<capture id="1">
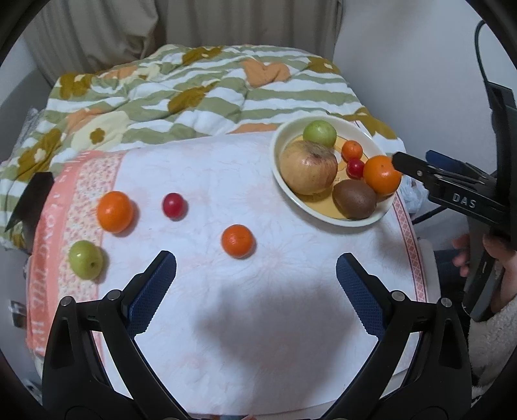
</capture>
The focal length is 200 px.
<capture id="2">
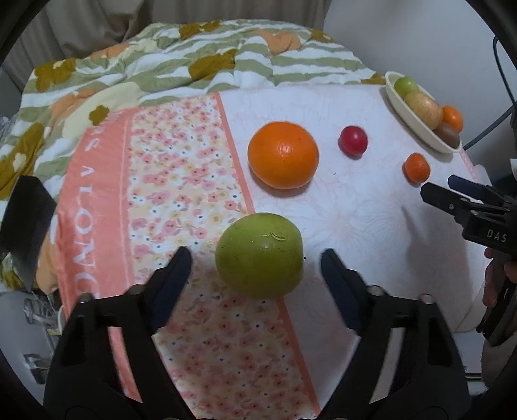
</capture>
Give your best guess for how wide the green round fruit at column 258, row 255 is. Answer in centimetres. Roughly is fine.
5 centimeters
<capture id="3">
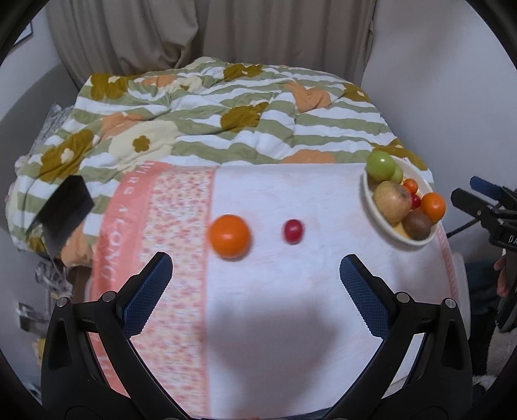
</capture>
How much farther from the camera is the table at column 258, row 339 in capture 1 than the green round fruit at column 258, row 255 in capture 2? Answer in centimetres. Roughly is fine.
8 centimeters
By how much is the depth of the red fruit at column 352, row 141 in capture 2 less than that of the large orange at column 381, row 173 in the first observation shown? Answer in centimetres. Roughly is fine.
5 centimeters
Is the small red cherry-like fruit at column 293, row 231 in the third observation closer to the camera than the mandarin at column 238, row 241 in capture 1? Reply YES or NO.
NO
